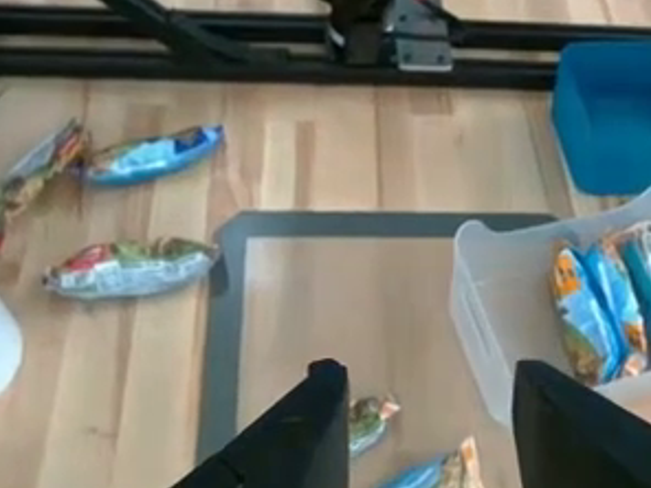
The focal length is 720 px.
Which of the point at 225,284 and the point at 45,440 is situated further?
the point at 225,284

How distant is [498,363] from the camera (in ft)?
1.466

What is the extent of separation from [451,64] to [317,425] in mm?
621

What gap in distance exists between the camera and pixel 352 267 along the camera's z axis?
1.855 feet

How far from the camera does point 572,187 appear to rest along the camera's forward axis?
0.614 metres

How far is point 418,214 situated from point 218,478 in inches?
21.10

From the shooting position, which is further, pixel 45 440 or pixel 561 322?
pixel 561 322

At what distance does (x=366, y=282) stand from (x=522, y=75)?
26.8 cm

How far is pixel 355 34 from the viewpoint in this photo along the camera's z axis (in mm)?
637

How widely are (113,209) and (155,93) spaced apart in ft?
0.430

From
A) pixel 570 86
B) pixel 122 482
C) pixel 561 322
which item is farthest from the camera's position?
pixel 570 86

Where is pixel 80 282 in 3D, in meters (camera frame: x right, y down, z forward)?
(-0.175, 0.028, 0.529)

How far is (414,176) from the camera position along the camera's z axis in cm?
61.7

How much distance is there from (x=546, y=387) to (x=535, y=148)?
1.898 ft

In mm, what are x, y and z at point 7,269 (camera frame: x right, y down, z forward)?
(-239, 20, 560)

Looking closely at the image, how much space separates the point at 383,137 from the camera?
2.105 feet

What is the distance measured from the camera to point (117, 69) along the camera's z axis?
667 mm

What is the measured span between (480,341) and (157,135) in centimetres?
33.9

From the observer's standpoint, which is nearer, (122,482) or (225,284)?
(122,482)

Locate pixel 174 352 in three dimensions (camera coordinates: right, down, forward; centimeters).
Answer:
(-10.7, 7.9, 52.3)

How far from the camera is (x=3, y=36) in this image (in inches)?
27.09

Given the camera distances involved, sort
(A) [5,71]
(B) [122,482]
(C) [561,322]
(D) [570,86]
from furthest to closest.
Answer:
(A) [5,71], (D) [570,86], (C) [561,322], (B) [122,482]

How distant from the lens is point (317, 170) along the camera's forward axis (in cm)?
61.9
